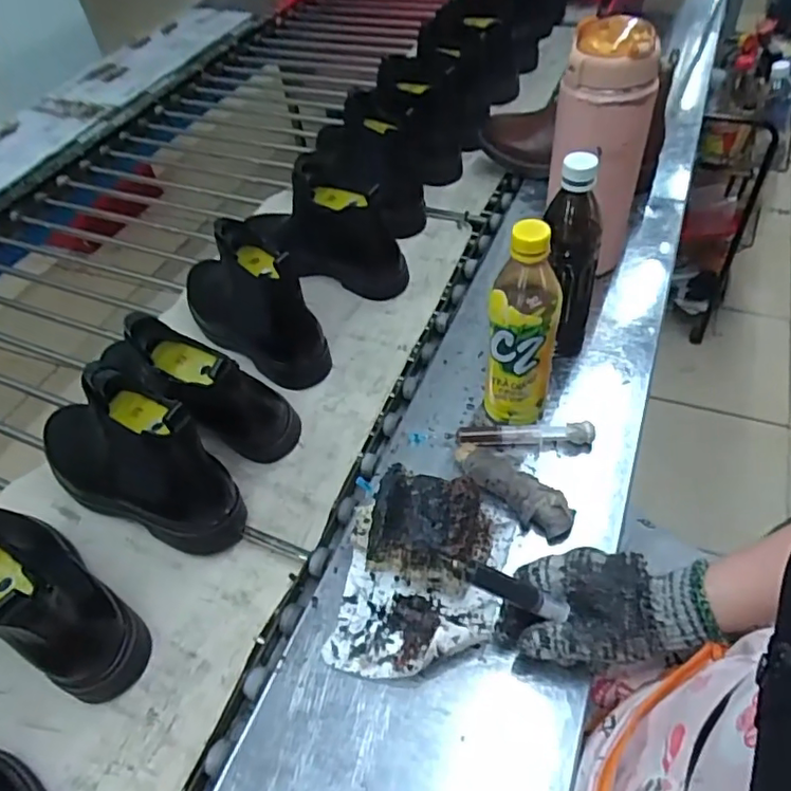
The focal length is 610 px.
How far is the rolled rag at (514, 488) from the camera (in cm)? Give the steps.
Edges: (455, 452), (572, 528)
Actual span ≈ 12.8 cm
Apparent span = √((572 - 455)² + (528 - 452)²) = 140 px
Depth = focal length × actual span / apparent span = 610 × 12.8 / 140 = 55.8 cm
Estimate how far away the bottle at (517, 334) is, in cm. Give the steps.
Edges: (528, 218), (518, 425)
Actual span ≈ 18.7 cm
Apparent span = √((528 - 518)² + (425 - 218)²) = 207 px
Depth = focal length × actual span / apparent span = 610 × 18.7 / 207 = 55.1 cm
